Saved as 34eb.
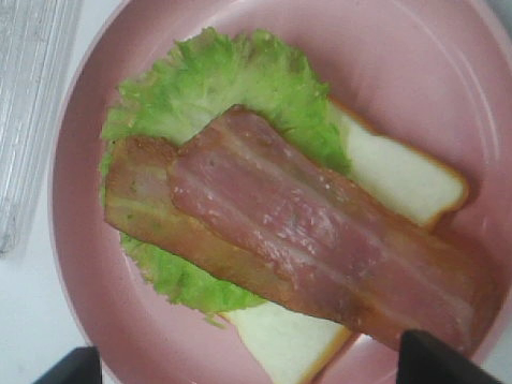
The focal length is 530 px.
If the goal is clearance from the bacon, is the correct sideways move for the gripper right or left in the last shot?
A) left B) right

A

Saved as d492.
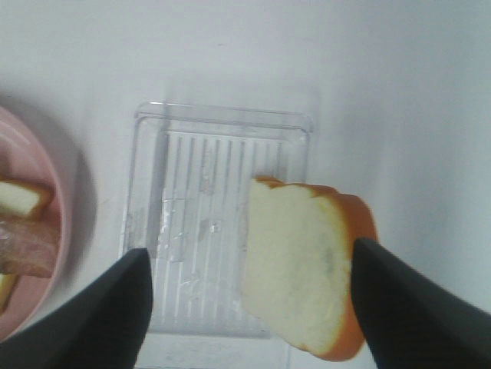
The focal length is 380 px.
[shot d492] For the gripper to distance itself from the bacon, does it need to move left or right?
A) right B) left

A

